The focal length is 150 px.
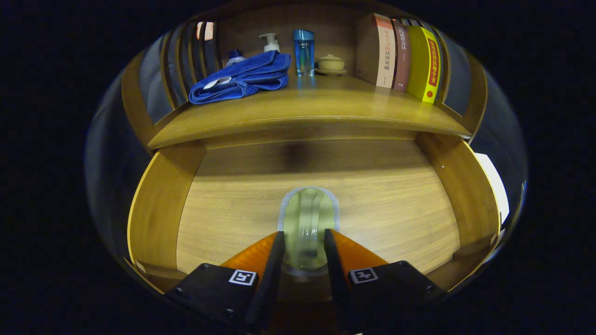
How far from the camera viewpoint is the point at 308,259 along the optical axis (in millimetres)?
131

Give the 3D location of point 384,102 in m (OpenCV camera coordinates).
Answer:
(0.116, -0.116, 0.171)

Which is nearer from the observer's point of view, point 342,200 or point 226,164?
point 342,200

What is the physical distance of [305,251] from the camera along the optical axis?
13.7cm

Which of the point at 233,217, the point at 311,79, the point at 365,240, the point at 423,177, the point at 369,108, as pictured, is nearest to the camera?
the point at 369,108

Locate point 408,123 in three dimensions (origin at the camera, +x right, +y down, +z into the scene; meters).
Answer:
(0.120, -0.066, 0.133)

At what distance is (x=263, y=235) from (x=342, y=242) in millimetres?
115

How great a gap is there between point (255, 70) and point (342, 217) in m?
0.284

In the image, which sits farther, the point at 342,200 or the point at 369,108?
the point at 342,200

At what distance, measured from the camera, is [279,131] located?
0.896 feet

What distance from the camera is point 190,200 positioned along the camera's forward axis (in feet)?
0.718

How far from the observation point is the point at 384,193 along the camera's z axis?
21.7 centimetres

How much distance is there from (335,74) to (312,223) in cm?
39.7

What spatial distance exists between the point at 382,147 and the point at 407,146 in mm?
72

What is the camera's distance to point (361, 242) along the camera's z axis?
0.172 m

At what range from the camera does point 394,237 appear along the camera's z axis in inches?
6.67

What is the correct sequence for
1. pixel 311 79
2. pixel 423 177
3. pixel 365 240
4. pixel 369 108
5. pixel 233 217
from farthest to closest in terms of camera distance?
1. pixel 311 79
2. pixel 423 177
3. pixel 233 217
4. pixel 365 240
5. pixel 369 108

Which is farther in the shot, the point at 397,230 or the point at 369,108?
the point at 397,230

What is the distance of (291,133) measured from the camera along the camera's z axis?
0.279 meters

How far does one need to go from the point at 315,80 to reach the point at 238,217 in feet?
1.084

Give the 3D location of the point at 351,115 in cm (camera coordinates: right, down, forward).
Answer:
(4.8, -6.7, 13.6)

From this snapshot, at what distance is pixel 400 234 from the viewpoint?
0.171 metres

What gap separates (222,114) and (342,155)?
0.699ft
